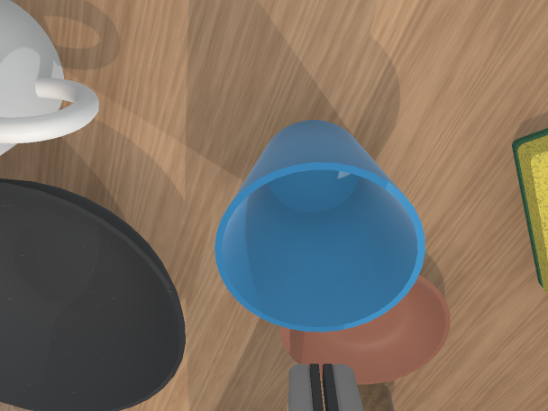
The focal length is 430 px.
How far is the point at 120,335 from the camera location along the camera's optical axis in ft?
1.00

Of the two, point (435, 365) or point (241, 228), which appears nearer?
point (241, 228)

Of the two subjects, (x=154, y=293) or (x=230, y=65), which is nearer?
(x=230, y=65)

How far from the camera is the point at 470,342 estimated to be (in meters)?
0.31

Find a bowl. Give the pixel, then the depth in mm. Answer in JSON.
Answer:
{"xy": [380, 339], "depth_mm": 309}

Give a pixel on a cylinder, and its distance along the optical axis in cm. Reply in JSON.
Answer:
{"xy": [377, 402], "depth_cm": 32.1}

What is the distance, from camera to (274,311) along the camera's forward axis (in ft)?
0.65

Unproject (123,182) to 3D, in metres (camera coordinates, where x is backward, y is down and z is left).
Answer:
(-0.259, -0.014, 0.091)

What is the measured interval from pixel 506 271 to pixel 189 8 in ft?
0.81

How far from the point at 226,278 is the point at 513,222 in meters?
0.18

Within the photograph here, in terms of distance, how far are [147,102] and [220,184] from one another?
0.203 feet

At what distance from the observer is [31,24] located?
20.9 centimetres

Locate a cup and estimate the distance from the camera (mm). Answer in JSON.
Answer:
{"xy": [318, 233], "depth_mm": 243}

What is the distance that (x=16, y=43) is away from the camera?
19.4cm

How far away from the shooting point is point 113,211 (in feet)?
0.88

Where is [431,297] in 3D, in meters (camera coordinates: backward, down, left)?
(-0.274, 0.059, -0.101)

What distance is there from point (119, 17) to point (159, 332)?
19.4 centimetres

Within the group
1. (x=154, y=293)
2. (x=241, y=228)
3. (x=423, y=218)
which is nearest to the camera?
(x=241, y=228)

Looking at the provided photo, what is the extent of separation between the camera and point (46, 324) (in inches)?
12.19

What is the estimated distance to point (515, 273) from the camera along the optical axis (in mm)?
279
